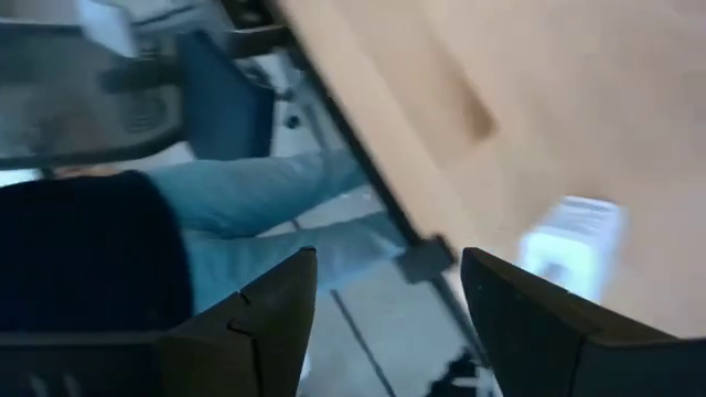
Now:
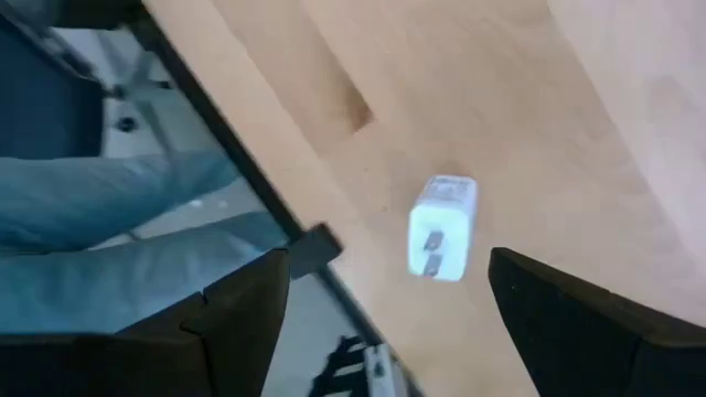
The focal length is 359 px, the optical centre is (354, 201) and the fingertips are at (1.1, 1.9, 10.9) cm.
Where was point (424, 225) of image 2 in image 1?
[542, 256]
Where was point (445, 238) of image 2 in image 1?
[567, 272]
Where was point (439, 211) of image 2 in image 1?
[561, 242]
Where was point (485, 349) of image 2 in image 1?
out of view
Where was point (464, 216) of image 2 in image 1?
[594, 250]
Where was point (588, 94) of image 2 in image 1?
out of view
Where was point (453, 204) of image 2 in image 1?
[581, 236]
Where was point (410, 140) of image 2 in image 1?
[540, 156]
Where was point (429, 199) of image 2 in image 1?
[550, 226]
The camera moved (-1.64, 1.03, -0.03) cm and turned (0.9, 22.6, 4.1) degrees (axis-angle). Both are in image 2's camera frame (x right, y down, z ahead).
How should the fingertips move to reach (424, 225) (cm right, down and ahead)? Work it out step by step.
In image 1: (542, 256)
Lens distortion: small
Without the rotation = (542, 256) rotated by (-0.9, -22.6, -4.1) degrees = (389, 248)
Parallax in x = 389 - 424 = -35 px
Pixels from centre = 389 - 354 = 35 px
Depth = (focal length · move right - pixels from centre · move ahead) / parallax = (359 · (-1.64) - 35 · (-0.03)) / (-35) = (-588.76 - (-1.05)) / (-35) = -587.71 / (-35) = 16.8 cm
Right of the camera = (x - centre x) · depth / focal length = (424 - 354) · 16.8 / 359 = 3.3 cm
Down from the camera = (y - centre y) · depth / focal length = (225 - 201) · 16.8 / 359 = 1.1 cm
From the fingertips = (right, down, depth) - fingertips = (3.3, 1.1, 16.8) - (1.1, 1.9, 10.9) = (2.2, -0.8, 5.9) cm
Is that point where the fingertips would close? no
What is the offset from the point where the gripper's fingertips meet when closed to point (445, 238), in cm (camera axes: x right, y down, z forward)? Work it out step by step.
In image 1: (567, 272)
Lens distortion: small
Without the rotation = (567, 272) rotated by (-0.9, -22.6, -4.1) degrees = (409, 259)
Parallax in x = 409 - 445 = -36 px
Pixels from centre = 409 - 354 = 55 px
Depth = (focal length · move right - pixels from centre · move ahead) / parallax = (359 · (-1.64) - 55 · (-0.03)) / (-36) = (-588.76 - (-1.65)) / (-36) = -587.11 / (-36) = 16.3 cm
Right of the camera = (x - centre x) · depth / focal length = (445 - 354) · 16.3 / 359 = 4.1 cm
Down from the camera = (y - centre y) · depth / focal length = (238 - 201) · 16.3 / 359 = 1.7 cm
From the fingertips = (right, down, depth) - fingertips = (4.1, 1.7, 16.3) - (1.1, 1.9, 10.9) = (3.0, -0.2, 5.4) cm
Is that point where the fingertips would close? no
